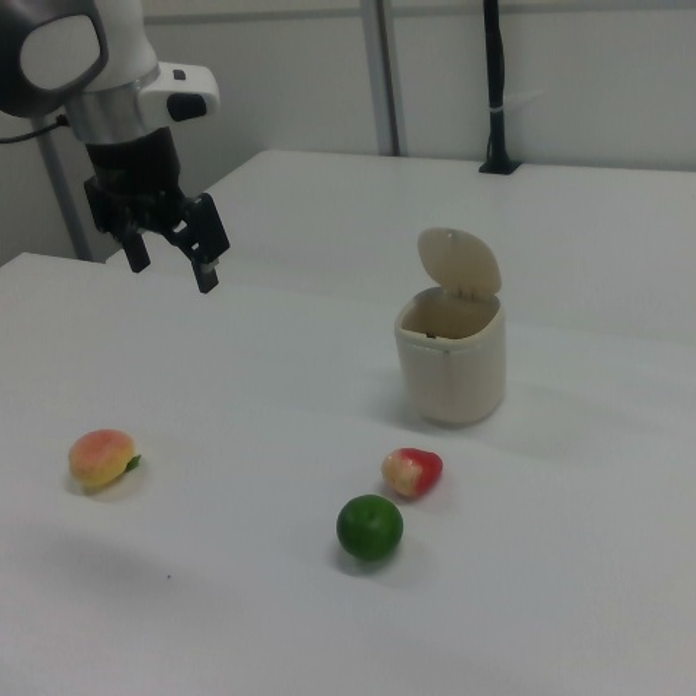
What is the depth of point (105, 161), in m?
0.768
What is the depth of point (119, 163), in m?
0.765
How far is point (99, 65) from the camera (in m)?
0.683
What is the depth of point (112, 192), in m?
0.789
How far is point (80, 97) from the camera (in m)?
0.722
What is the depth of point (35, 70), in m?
0.632
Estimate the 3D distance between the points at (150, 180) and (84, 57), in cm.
14.0
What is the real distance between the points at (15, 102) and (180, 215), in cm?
21.3
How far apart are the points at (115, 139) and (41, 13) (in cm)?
13.4
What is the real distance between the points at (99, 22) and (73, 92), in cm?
5.9
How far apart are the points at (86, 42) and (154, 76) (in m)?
0.089
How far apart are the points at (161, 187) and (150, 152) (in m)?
0.035
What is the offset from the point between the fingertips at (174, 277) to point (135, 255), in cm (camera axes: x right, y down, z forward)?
-4.1, -2.3, 0.6
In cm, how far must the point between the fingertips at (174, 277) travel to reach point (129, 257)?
5.0
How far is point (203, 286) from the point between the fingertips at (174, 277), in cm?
5.1
